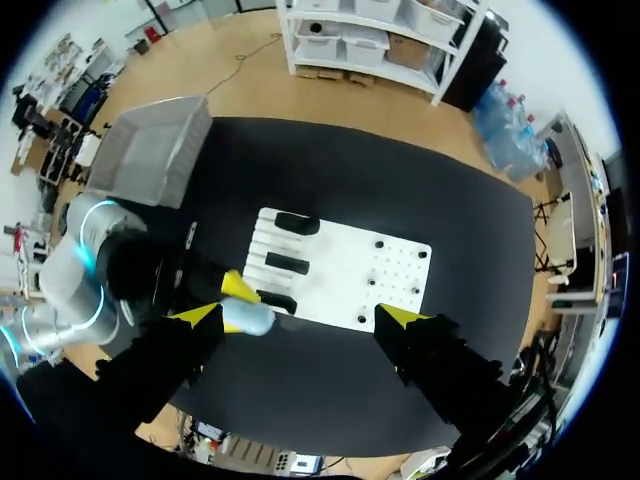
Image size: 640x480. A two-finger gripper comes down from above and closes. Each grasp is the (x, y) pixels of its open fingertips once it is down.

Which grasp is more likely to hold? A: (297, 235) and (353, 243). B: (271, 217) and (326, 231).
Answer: B

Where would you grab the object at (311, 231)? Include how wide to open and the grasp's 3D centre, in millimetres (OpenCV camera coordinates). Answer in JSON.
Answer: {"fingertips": [[294, 241], [302, 211]], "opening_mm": 49, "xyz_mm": [-14, -11, 326]}

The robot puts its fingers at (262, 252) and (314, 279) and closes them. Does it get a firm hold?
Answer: Yes

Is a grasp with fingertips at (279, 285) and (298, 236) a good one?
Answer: No

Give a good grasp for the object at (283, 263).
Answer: [[260, 264], [317, 262]]

